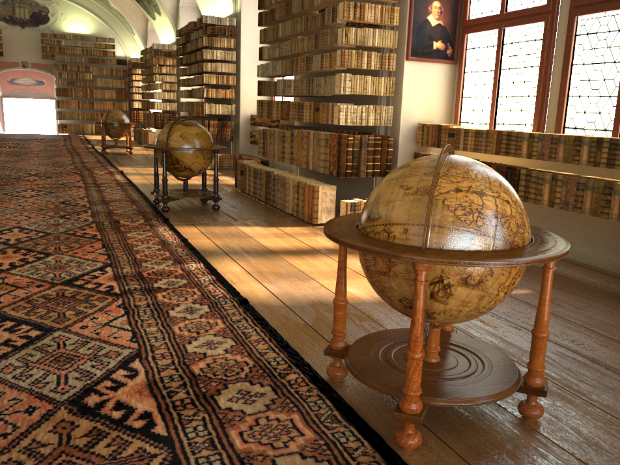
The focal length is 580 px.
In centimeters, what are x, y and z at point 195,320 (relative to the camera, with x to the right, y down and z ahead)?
(-86, 66, 433)

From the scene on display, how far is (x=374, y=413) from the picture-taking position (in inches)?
122

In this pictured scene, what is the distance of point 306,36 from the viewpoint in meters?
9.49

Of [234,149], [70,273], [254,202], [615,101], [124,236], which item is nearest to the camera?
[70,273]

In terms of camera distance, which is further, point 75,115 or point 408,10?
point 75,115

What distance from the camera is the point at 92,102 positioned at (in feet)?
96.6

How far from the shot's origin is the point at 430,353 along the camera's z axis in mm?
3223

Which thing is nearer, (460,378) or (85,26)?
(460,378)

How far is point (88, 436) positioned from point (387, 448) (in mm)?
1436

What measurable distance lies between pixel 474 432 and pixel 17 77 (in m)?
32.0

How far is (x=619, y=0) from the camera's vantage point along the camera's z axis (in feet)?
19.6

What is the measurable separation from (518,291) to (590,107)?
2.45 m

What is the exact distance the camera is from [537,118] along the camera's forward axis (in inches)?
276

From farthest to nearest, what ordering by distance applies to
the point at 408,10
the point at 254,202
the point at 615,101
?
the point at 254,202 → the point at 408,10 → the point at 615,101

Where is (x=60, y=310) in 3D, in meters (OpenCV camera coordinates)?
(-1.92, 0.60, 4.44)

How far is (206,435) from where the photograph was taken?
2.80 metres

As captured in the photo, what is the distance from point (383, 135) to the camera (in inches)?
341

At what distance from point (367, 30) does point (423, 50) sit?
928 mm

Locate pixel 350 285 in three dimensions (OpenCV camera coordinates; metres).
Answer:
(0.38, 0.50, 5.43)

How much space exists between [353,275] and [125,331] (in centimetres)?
244

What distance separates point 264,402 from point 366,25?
679 centimetres

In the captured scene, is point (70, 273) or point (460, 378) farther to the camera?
point (70, 273)

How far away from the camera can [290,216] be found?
8819mm
